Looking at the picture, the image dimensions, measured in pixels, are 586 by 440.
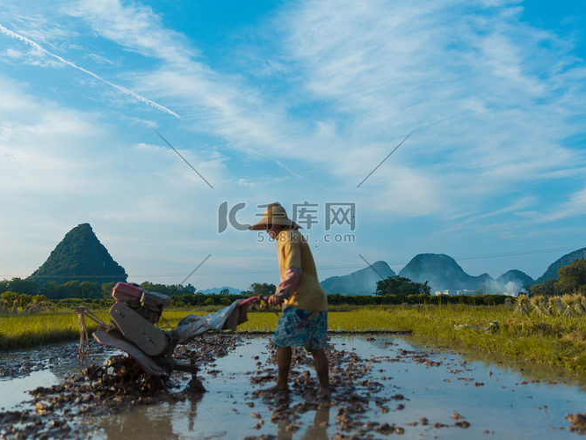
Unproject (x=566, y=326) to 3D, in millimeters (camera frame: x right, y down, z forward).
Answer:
(5156, 2021, 8551)

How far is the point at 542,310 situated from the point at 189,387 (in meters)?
10.1

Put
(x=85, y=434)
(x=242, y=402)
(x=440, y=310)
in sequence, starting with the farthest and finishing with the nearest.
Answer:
(x=440, y=310), (x=242, y=402), (x=85, y=434)

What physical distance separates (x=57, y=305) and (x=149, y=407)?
29.8 meters

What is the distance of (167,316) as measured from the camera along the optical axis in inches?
720

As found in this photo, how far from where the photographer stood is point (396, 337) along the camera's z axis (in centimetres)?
1134

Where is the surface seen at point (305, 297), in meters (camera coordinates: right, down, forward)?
(0.13, 0.81, 4.70)

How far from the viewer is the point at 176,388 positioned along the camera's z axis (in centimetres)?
539

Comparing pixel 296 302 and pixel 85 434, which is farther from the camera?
pixel 296 302

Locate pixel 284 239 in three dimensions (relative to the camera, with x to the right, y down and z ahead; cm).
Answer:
(-10, 22, 485)

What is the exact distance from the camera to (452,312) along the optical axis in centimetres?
1619

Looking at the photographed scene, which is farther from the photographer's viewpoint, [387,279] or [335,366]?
[387,279]

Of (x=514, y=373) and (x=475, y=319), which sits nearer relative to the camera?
(x=514, y=373)

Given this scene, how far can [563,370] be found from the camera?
6.28 meters

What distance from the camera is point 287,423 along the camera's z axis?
3852 millimetres

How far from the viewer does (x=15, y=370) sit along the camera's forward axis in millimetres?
6593

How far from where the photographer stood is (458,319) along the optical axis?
12.3 metres

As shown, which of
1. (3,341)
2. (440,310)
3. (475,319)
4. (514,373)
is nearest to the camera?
(514,373)

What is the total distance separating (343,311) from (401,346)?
1501cm

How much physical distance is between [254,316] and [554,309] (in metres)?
10.9

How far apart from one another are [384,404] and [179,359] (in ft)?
14.6

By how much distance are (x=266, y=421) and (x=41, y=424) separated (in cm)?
194

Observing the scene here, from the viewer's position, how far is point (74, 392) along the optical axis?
4.87 metres
